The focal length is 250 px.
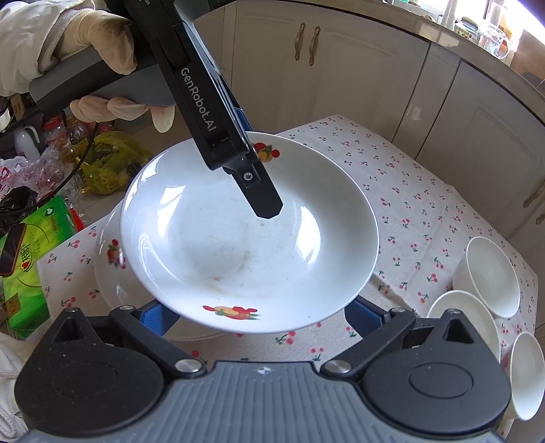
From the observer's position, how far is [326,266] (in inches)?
6.07

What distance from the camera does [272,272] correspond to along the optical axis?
15.6cm

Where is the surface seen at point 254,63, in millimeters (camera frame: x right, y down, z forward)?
(-37, -651, 817)

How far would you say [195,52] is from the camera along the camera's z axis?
0.09 m

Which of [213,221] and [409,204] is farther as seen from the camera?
[409,204]

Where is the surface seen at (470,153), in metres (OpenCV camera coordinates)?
(0.522, -0.203, 0.458)

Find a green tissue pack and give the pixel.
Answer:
[30,245]

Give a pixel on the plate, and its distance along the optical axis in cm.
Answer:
(221,245), 15.7 cm

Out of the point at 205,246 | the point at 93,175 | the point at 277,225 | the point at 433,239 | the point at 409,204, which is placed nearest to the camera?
the point at 205,246

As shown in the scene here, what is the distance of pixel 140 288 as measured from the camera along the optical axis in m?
0.21

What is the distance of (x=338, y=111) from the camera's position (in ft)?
2.31

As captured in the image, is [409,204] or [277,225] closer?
[277,225]

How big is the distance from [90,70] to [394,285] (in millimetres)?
326

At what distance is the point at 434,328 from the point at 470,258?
0.26 m

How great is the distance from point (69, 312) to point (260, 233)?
125 mm

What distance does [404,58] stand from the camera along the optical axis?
0.45m

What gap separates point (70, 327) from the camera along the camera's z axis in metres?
0.07

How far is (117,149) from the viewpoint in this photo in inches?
35.69

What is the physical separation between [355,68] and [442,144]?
0.32 metres

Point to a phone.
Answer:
(12,248)
